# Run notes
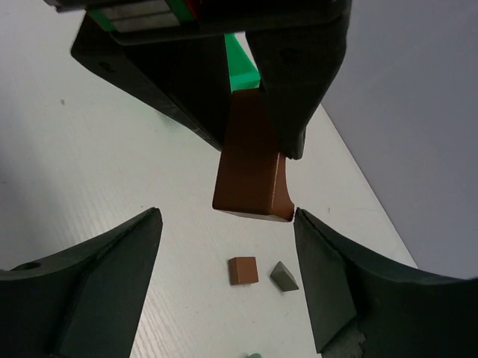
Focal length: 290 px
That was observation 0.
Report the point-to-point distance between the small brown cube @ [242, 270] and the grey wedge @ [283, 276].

That's roughly 5.9 centimeters.

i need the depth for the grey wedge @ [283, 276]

About 35.9 centimeters from the camera.

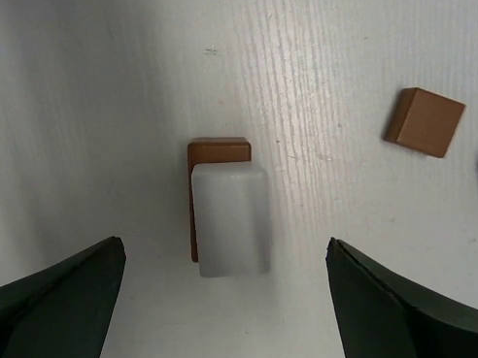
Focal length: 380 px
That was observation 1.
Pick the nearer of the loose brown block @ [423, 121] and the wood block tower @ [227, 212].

The wood block tower, it seems.

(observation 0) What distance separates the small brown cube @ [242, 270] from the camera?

Maybe 33.4 centimeters.

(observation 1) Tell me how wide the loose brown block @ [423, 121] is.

It's about 3.3 centimeters across.

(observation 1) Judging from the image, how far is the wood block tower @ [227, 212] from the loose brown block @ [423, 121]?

Close to 11.7 centimeters.

